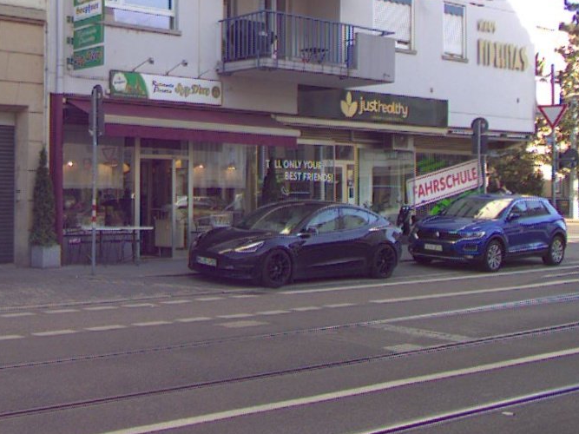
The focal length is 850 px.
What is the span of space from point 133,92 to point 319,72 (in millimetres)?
5078

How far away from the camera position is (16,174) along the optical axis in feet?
51.6

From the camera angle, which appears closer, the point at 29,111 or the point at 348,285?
the point at 348,285

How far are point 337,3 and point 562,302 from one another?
39.2 ft

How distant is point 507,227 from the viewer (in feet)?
65.6

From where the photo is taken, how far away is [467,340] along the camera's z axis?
904 cm

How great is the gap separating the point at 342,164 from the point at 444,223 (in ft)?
18.0

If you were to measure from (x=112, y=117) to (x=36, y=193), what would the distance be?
80.1 inches

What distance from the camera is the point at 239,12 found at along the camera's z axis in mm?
21192

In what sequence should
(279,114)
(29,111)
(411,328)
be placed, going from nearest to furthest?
(411,328) → (29,111) → (279,114)

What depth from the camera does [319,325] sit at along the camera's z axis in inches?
373

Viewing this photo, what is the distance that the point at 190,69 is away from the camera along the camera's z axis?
61.3ft

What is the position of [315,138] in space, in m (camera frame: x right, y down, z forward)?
(0.60, -2.00, 23.35)

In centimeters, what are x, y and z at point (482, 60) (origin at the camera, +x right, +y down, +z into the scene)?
(540, -444, 2688)

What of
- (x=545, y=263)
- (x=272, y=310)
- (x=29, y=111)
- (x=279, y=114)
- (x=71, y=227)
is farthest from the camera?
(x=279, y=114)

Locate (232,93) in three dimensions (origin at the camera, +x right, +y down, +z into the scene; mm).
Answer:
(-1322, -2702, 19616)

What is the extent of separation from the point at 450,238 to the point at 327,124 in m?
5.97

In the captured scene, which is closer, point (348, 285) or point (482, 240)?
point (348, 285)

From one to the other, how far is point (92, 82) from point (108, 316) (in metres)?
7.84

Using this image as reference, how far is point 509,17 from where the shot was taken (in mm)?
27845

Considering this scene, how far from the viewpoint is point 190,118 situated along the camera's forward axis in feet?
57.9

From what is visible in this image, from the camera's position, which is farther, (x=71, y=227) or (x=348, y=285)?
(x=71, y=227)

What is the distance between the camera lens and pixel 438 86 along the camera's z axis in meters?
25.3
